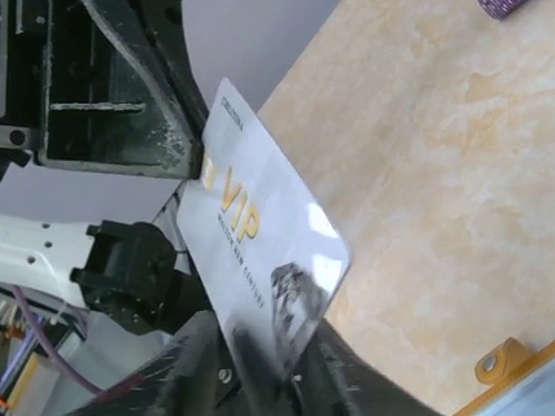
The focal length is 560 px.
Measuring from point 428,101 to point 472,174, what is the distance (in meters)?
0.105

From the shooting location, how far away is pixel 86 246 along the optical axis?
49.0 cm

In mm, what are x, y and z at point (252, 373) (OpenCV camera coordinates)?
(-6, 40, 134)

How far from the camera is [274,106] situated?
2.351ft

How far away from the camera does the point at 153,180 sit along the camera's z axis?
824 millimetres

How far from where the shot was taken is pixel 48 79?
0.213 metres

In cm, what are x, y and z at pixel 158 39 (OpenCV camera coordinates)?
(-4.3, -6.1, 20.8)

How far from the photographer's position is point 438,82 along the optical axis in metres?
0.490

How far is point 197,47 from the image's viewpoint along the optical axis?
75.4 centimetres

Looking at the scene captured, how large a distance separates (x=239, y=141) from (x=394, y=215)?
1.026 ft

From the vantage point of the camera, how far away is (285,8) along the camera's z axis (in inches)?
30.08

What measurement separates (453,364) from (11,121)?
28.1cm

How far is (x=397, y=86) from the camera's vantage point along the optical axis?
1.752ft

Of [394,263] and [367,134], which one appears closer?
[394,263]

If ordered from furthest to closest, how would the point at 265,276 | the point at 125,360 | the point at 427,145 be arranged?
1. the point at 125,360
2. the point at 427,145
3. the point at 265,276

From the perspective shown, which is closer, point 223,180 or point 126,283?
point 223,180

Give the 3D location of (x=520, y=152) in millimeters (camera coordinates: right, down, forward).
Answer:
(166, -38, 387)

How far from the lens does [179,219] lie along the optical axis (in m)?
0.186

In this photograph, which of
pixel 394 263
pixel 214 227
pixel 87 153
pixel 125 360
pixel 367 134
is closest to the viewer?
pixel 214 227

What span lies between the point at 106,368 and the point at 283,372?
67.2cm

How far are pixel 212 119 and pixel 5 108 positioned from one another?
0.327ft

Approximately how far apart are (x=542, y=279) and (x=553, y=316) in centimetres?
2.5

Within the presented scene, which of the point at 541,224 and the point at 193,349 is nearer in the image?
the point at 193,349
